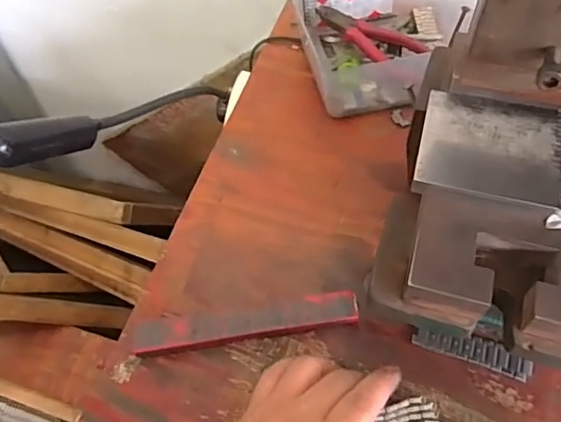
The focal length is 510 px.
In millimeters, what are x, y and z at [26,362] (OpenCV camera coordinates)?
(-289, 172, 583)

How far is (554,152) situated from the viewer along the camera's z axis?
0.28 m

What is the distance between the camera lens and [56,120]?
31.4 centimetres

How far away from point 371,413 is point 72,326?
0.44 metres

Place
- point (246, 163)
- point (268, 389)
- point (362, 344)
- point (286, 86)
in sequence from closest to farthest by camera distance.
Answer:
point (268, 389)
point (362, 344)
point (246, 163)
point (286, 86)

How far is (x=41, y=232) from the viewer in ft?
2.30

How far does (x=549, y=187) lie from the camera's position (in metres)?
0.27

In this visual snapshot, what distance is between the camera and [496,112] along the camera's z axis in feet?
0.98

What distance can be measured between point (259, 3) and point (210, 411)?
0.49m

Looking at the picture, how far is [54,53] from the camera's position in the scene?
85.5 cm

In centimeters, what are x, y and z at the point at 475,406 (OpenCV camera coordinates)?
(12.2, 12.2, 32.2)

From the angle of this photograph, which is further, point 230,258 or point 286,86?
point 286,86

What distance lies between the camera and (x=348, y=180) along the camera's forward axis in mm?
422

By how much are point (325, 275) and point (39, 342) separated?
1.325 feet

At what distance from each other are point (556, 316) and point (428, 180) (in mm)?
90

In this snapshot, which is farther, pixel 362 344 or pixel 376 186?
pixel 376 186

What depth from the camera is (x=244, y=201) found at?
0.42 meters

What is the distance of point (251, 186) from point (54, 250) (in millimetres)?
402

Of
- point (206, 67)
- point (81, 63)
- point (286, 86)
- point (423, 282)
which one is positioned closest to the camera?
point (423, 282)

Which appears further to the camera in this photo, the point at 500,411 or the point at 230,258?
the point at 230,258

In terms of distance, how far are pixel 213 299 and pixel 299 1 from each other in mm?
286

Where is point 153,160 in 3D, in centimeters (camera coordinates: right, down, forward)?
(-23.9, -9.4, 96.2)

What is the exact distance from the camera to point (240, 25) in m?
0.68
